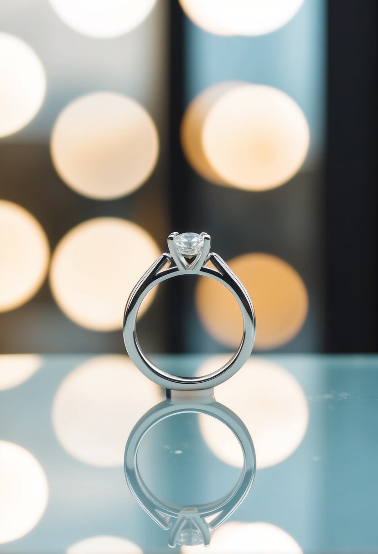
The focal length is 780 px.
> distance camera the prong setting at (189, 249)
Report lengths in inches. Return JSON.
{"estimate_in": 4.9}
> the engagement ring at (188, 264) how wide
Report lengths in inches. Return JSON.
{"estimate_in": 0.8}
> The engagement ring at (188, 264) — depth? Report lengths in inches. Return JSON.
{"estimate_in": 4.9}
